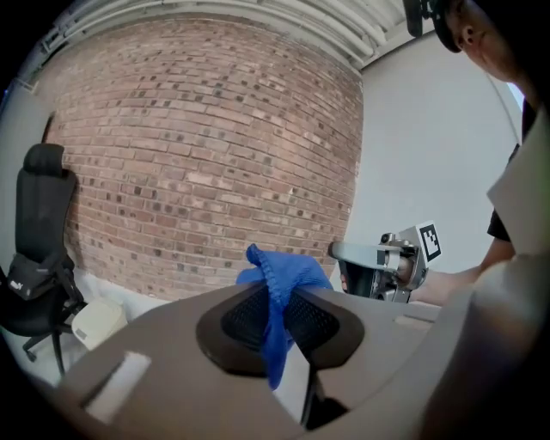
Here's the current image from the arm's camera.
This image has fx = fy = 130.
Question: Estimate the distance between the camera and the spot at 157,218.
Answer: around 20.4 in

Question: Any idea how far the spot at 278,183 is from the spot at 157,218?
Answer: around 25.8 in

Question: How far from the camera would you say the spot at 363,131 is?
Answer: around 33.1 in

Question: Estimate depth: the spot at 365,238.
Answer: around 31.0 in

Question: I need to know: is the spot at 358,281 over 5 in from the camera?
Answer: yes

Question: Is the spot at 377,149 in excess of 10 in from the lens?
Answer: yes

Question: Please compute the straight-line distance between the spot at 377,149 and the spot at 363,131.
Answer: around 9.5 in

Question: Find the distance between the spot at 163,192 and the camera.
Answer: around 20.1 in

